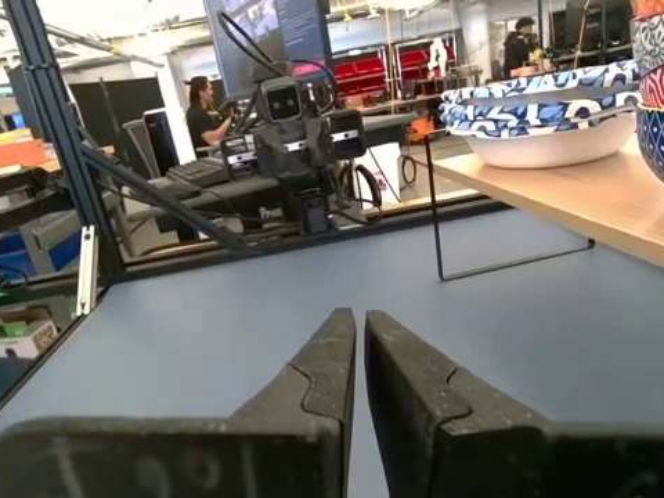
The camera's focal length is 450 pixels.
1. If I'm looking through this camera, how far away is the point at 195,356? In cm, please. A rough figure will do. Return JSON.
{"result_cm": 50}
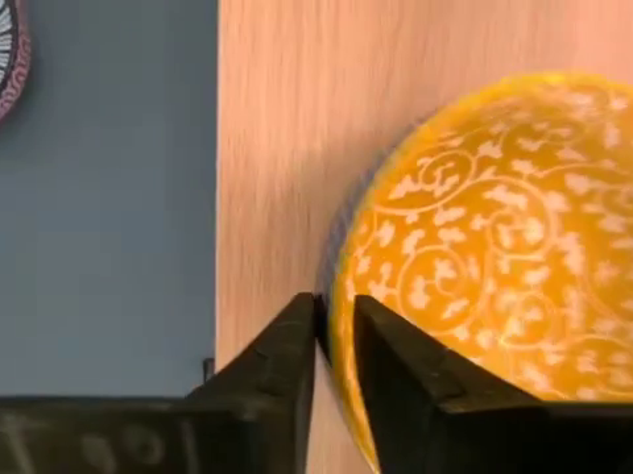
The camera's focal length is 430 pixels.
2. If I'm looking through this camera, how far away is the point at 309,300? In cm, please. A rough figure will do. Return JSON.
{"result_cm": 10}
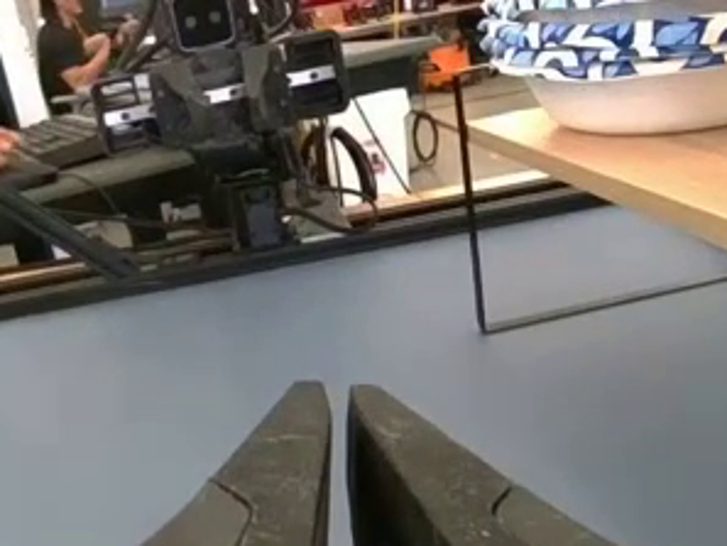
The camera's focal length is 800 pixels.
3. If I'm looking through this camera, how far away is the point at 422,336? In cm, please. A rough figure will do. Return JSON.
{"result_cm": 58}
